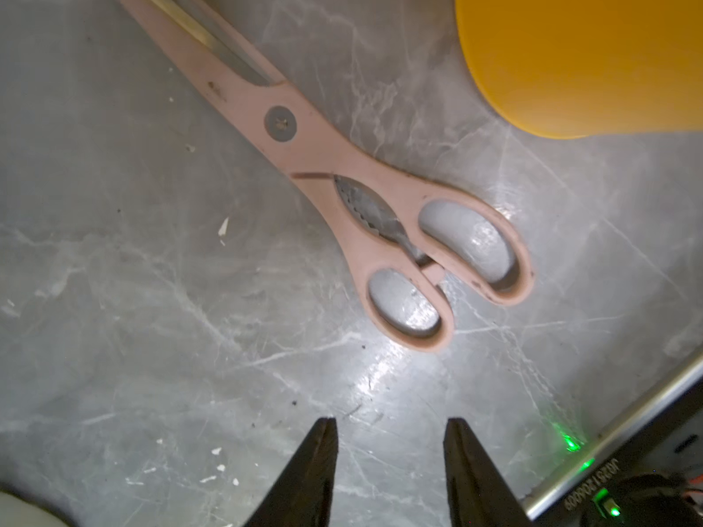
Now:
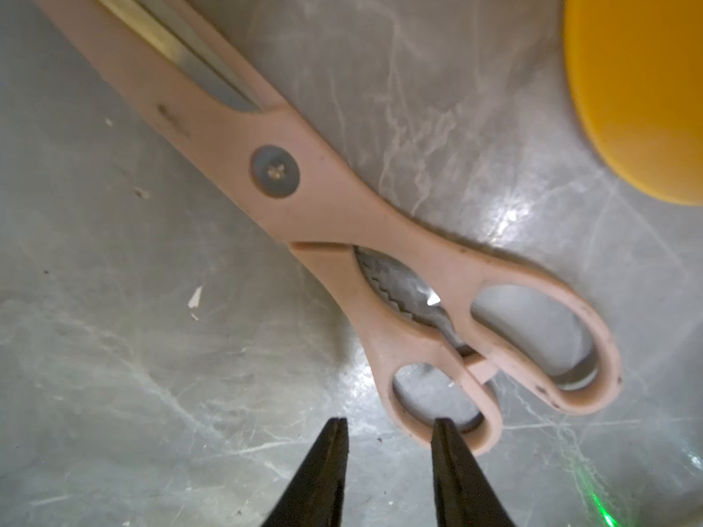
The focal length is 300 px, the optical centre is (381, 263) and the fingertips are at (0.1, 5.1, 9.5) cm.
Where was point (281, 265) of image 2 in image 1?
[285, 199]
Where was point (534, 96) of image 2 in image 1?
[446, 72]
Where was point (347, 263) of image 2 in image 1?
[330, 188]
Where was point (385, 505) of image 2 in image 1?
[372, 413]
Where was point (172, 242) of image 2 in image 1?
[209, 184]
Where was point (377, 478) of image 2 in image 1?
[365, 384]
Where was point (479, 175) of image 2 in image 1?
[417, 127]
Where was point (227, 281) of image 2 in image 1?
[246, 213]
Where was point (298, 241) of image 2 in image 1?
[296, 173]
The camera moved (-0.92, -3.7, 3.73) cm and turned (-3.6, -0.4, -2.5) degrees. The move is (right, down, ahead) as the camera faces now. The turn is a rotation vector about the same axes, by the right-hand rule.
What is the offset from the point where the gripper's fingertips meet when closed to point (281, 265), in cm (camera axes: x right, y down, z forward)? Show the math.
In image 1: (285, 199)
Lens distortion: small
Corrected for the turn = (285, 199) rotated by (3.6, 0.4, 2.5) degrees = (289, 175)
Shift in y = 175 - 265 = -90 px
Pixels from centre = 175 - 263 = -88 px
Depth = (focal length * move down - pixels from centre * move ahead) / shift = (300 * (-3.7) - (-88) * 3.73) / (-90) = (-1110 - (-328.24)) / (-90) = -781.76 / (-90) = 8.7 cm
Right of the camera = (x - centre x) * depth / focal length = (281 - 381) * 8.7 / 300 = -2.9 cm
Down from the camera = (y - centre y) * depth / focal length = (265 - 263) * 8.7 / 300 = 0.1 cm
Offset = (right, down, depth) - fingertips = (-2.9, 0.1, 8.7) - (0.1, 5.1, 9.5) = (-3.0, -5.0, -0.8) cm
Is that point where the fingertips would close? no
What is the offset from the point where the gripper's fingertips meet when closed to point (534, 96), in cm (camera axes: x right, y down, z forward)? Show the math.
In image 1: (446, 72)
Lens distortion: small
Corrected for the turn = (446, 72) rotated by (3.6, 0.4, 2.5) degrees = (460, 47)
Shift in x = 460 - 534 = -74 px
Pixels from centre = 460 - 381 = 79 px
Depth = (focal length * move right - pixels from centre * move ahead) / shift = (300 * (-0.92) - 79 * 3.73) / (-74) = (-276 - 294.67) / (-74) = -570.67 / (-74) = 7.7 cm
Right of the camera ≈ 3.9 cm
Down from the camera ≈ -4.0 cm
Offset = (right, down, depth) - fingertips = (3.9, -4.0, 7.7) - (0.1, 5.1, 9.5) = (3.8, -9.1, -1.8) cm
Is that point where the fingertips would close? no
